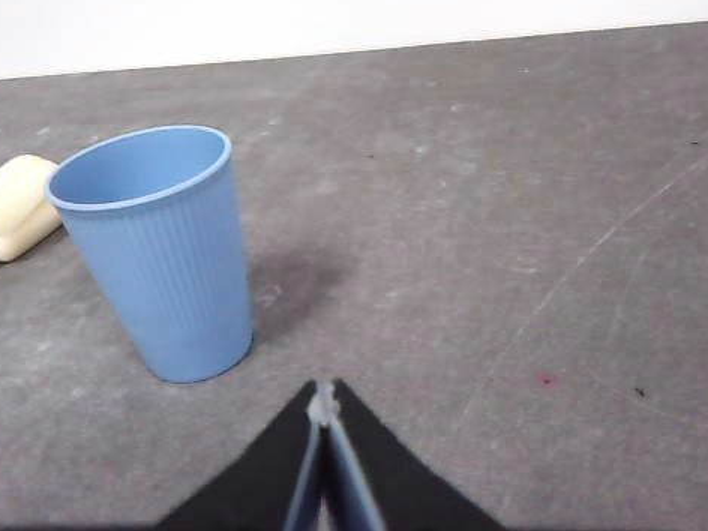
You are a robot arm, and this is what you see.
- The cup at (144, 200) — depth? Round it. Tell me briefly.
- The cup at (144, 200) sits 25 centimetres from the camera.
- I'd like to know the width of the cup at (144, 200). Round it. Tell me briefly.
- A gripper closing on the cup at (144, 200) needs an opening of about 7 centimetres.
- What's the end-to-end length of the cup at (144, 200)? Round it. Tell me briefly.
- The estimate for the length of the cup at (144, 200) is 12 centimetres.
